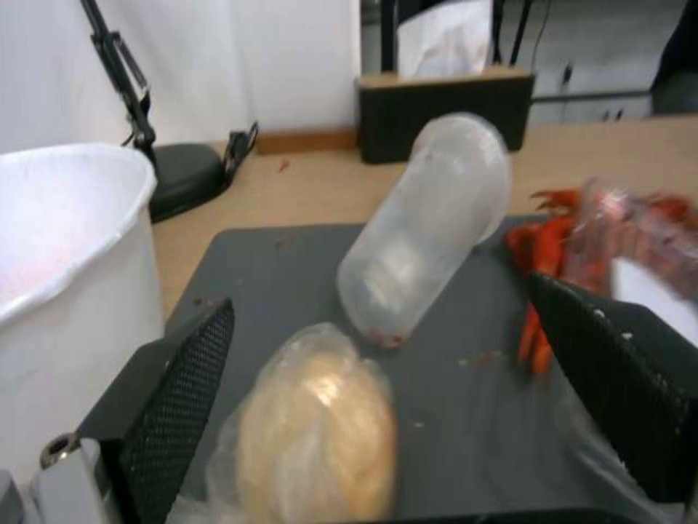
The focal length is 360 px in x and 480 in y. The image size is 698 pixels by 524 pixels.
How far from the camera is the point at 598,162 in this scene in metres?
0.45

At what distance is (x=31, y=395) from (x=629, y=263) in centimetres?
34.7

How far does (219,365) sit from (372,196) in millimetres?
329

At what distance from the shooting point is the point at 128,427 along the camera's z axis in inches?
2.70

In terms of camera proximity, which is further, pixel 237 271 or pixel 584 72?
pixel 584 72

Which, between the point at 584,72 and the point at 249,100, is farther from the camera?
the point at 584,72

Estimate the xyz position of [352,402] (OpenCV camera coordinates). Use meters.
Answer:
(0.002, 0.044, 0.154)

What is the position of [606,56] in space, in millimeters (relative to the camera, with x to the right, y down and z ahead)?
(1719, -1047, 2333)

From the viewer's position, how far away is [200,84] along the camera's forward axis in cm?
54.8

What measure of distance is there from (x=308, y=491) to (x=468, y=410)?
0.383ft

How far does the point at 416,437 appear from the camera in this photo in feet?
0.66

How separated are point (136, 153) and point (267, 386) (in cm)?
18.9

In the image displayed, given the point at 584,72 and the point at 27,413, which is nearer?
the point at 27,413

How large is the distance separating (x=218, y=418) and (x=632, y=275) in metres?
0.27

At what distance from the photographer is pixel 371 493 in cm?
14.7

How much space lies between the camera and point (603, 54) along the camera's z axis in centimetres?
232.5

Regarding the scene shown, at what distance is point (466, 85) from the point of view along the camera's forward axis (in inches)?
17.44

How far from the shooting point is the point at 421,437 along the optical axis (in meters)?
0.20

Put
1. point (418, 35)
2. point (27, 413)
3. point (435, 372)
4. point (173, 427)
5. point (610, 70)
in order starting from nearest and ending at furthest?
point (173, 427) < point (27, 413) < point (435, 372) < point (418, 35) < point (610, 70)

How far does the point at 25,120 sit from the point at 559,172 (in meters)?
0.80

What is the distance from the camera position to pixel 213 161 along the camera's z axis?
0.46m

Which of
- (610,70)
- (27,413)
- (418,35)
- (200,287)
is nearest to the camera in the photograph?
(27,413)

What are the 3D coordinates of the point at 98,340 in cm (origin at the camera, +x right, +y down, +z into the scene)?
(-13.3, 3.0, 18.8)
